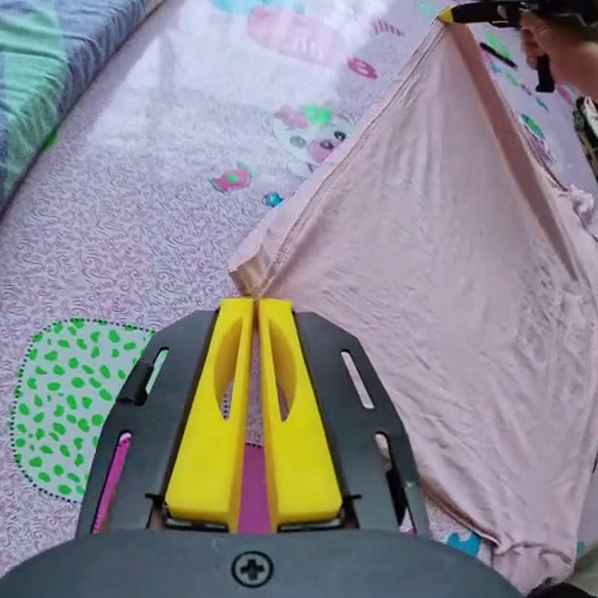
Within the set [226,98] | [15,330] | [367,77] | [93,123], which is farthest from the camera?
[367,77]

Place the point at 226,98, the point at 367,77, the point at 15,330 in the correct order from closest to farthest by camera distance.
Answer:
the point at 15,330 < the point at 226,98 < the point at 367,77

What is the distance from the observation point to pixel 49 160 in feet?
0.776

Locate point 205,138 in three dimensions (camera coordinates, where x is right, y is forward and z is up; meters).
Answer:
(-0.087, 0.299, 0.153)

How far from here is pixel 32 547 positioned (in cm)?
15.5

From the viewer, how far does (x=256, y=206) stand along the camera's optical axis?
11.72 inches

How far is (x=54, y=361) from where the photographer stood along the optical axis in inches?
7.91

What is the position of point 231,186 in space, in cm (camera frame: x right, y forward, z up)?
(-5.9, 29.3, 10.1)

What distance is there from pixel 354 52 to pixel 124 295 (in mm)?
470

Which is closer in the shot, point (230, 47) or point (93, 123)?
point (93, 123)

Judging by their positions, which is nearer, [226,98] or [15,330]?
[15,330]

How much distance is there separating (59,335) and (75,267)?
0.054 meters

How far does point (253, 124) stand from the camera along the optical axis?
12.79 inches

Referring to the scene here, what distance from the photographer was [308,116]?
1.169 feet

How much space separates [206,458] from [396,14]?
80.6 centimetres

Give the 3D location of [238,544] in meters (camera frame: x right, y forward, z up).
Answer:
(-0.009, 0.048, -0.041)

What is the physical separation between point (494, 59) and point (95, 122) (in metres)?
0.918

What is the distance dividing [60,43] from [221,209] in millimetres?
225

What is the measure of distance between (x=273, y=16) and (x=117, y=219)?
0.399 m

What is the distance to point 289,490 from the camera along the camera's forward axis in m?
0.064

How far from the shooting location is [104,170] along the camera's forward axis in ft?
0.831

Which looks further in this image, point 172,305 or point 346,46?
point 346,46

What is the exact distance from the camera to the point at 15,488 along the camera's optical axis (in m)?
0.165
